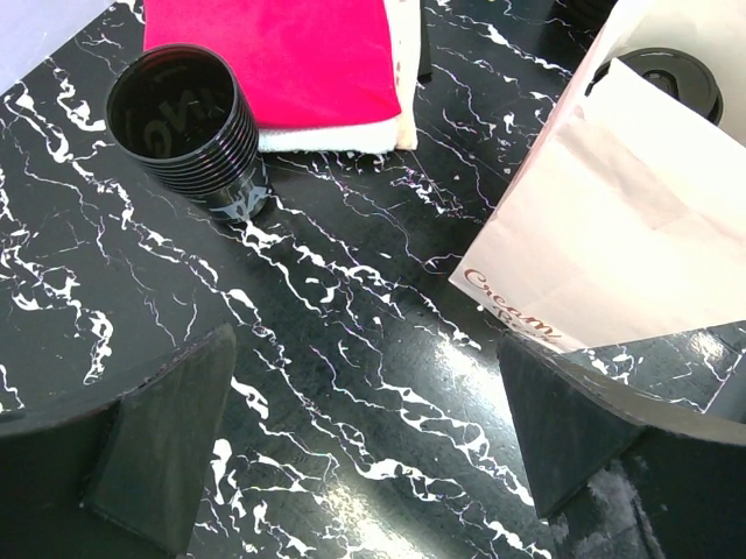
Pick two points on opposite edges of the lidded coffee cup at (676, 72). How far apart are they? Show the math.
Physical size ≈ 6.4 cm
Endpoints: (642, 50), (722, 103)
Size in pixels = √((722 − 642)² + (103 − 50)²) = 96 px
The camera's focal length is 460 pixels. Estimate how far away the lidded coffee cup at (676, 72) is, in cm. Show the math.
Depth = focal length × physical size ÷ size in pixels = 460 × 6.4 ÷ 96 = 30.7 cm
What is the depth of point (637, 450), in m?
0.07
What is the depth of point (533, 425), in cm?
12.0
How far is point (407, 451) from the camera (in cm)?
36.8
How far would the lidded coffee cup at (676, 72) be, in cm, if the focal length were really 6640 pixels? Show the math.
Depth = focal length × physical size ÷ size in pixels = 6640 × 6.4 ÷ 96 = 442.7 cm
